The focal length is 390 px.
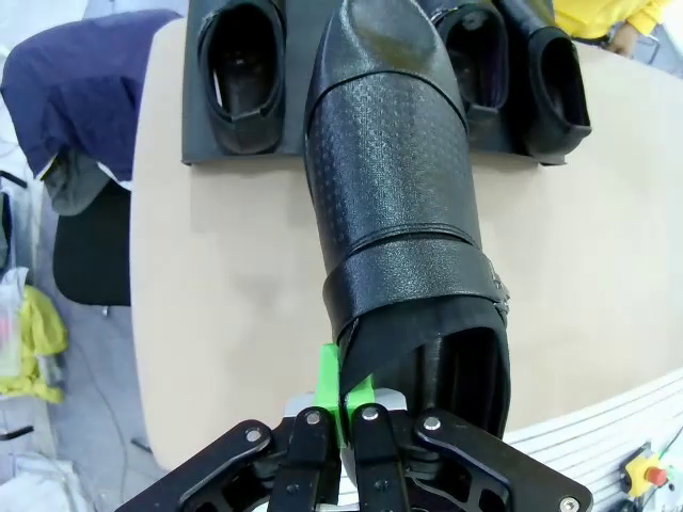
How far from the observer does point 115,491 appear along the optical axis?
3.767 feet

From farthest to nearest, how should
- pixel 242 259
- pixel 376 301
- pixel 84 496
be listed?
pixel 84 496
pixel 242 259
pixel 376 301

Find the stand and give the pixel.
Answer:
[297,126]

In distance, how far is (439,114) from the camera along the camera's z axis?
14.5cm

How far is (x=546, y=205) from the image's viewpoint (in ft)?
1.552

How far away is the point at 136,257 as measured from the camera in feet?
1.333

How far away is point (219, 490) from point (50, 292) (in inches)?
63.01

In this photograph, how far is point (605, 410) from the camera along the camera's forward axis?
1.957 feet

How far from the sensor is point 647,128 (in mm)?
523

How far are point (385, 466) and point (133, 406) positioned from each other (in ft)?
4.785

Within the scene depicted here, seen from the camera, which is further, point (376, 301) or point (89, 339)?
point (89, 339)

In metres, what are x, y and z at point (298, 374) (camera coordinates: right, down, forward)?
(-0.054, 0.124, 0.414)

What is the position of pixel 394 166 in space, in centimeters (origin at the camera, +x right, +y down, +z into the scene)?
(1.7, -3.4, 13.5)

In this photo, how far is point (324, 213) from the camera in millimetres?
146

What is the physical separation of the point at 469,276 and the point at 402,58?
9.5 centimetres

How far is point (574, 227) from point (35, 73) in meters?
1.070

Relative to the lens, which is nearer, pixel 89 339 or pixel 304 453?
pixel 304 453

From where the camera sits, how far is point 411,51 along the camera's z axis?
0.148 m
